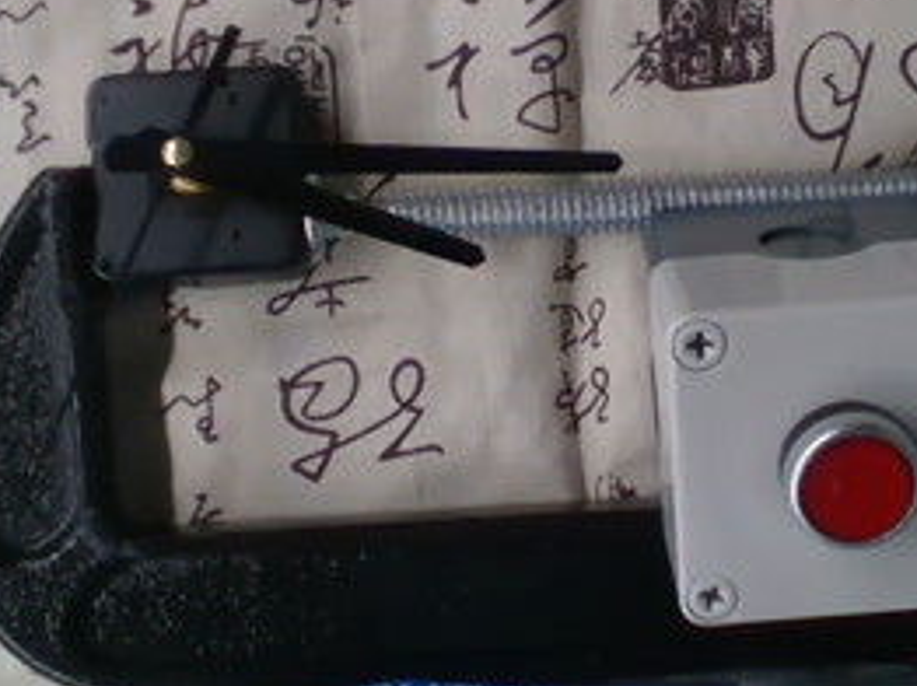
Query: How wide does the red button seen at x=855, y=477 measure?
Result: approximately 2.3 cm
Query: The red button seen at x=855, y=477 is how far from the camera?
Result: approximately 32.4 cm
